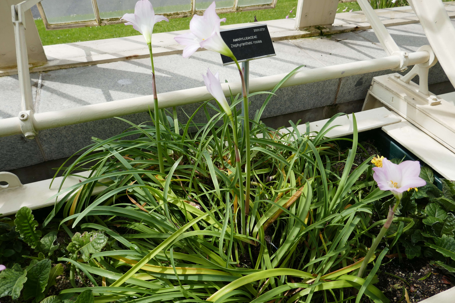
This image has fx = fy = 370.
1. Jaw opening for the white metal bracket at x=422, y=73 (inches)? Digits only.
2.7
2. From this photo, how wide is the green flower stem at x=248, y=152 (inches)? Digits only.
0.2
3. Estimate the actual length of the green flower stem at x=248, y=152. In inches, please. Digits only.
10.2
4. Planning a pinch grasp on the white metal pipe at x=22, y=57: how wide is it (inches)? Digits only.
0.9
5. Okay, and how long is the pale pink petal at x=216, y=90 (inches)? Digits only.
2.6
